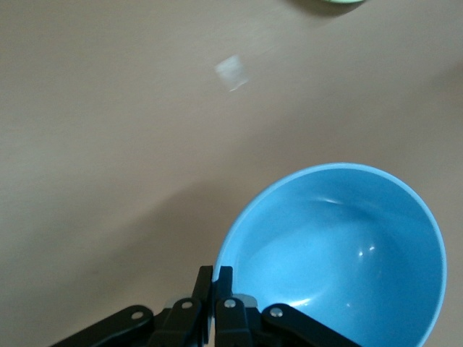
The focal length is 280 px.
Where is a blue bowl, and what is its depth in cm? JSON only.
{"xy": [338, 242], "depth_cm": 17.7}
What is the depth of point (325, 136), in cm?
33.8
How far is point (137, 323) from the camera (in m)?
0.10
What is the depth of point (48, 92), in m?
0.25
